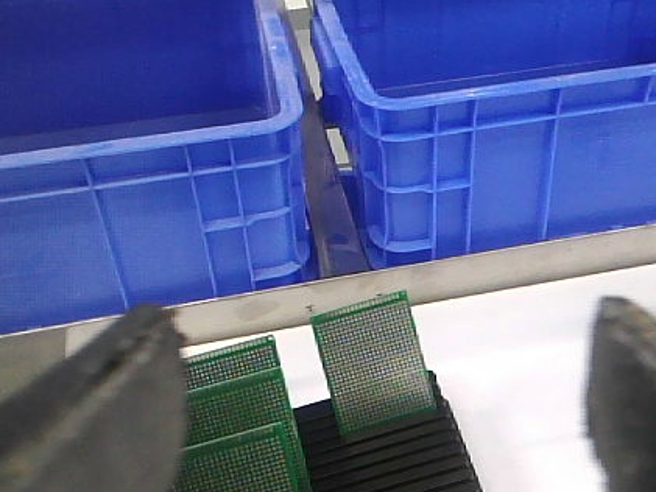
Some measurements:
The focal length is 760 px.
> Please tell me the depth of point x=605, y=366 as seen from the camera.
103 mm.
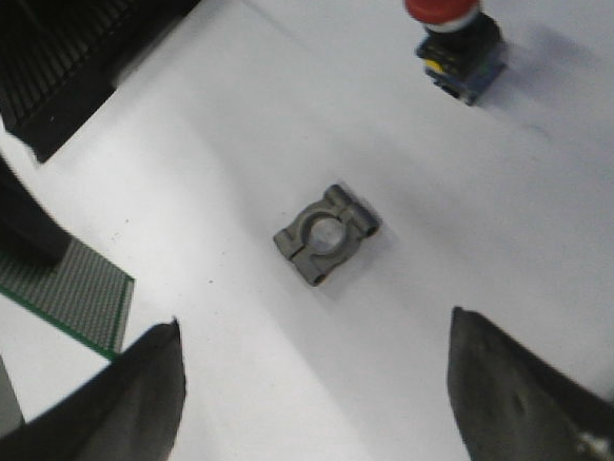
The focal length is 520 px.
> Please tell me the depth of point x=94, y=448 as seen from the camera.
74 mm.
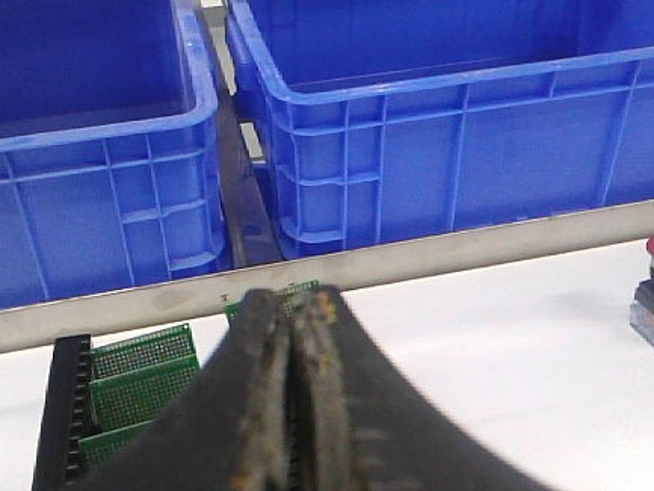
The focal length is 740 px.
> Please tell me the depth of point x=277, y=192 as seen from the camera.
616 mm.
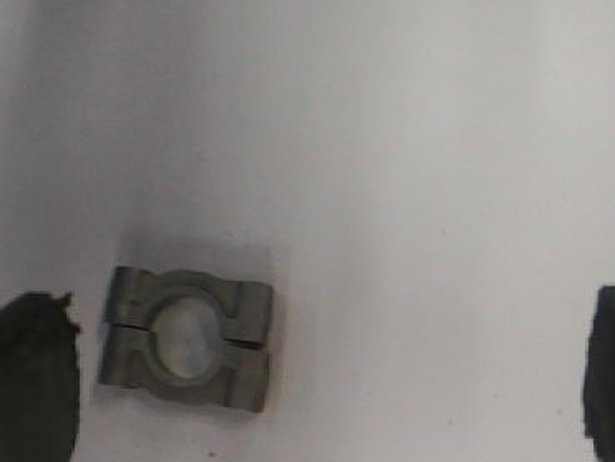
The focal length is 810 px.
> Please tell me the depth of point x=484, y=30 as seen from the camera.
284 mm.
